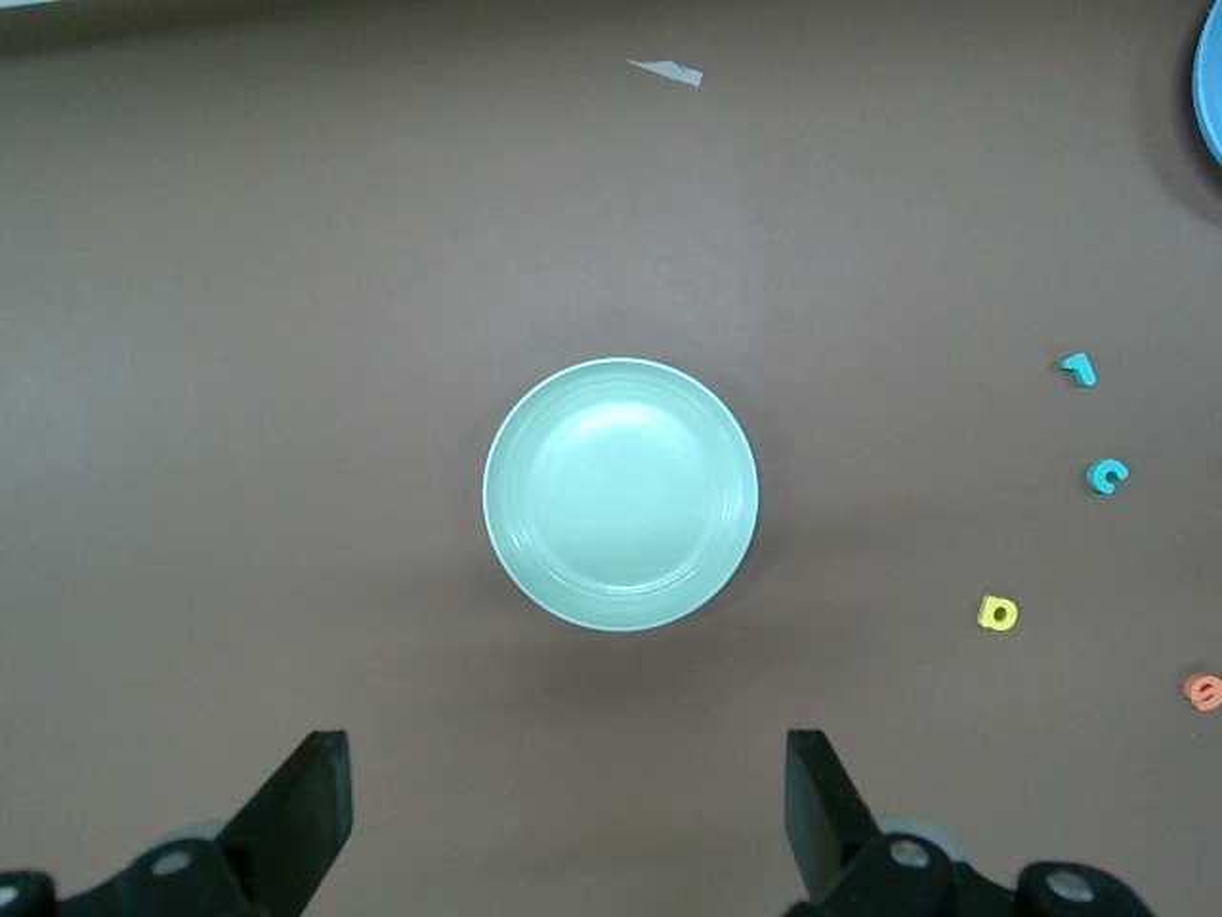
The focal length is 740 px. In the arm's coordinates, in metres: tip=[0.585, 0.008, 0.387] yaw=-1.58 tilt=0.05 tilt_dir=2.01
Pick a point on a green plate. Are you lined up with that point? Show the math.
Green plate: at (621, 486)
Spot straight below the gripper: (626, 494)
Offset right in the picture ≈ -0.004 m
Offset up in the picture ≈ 0.006 m
Picture right, in the arm's axes = (cos(yaw), sin(yaw)) = (cos(-1.58), sin(-1.58)) = (-0.009, -1.000)
Picture up, in the arm's axes = (-sin(yaw), cos(yaw)) = (1.000, -0.009)
Move = offset right · picture right + offset up · picture up = -0.004 · (-0.009, -1.000) + 0.006 · (1.000, -0.009) = (0.006, 0.004) m
New position = tip + move = (0.585, 0.008) + (0.006, 0.004) = (0.591, 0.012) m
Distance to move = √(0.006² + 0.004²) = 0.007 m
Lined up (within 0.02 m)? 0.007 < 0.02, so yes
